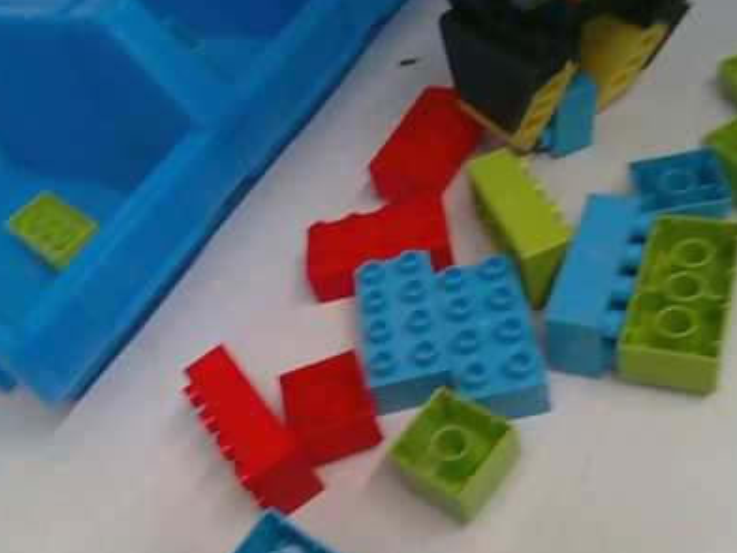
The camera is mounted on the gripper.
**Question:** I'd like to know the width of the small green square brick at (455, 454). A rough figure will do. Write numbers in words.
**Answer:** Four centimetres.

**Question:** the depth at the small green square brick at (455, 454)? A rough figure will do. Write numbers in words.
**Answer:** Twenty-five centimetres.

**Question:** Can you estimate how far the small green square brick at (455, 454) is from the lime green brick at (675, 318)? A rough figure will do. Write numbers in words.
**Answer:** Nine centimetres.

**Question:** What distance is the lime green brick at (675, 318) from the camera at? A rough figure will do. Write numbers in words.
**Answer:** Twenty-five centimetres.

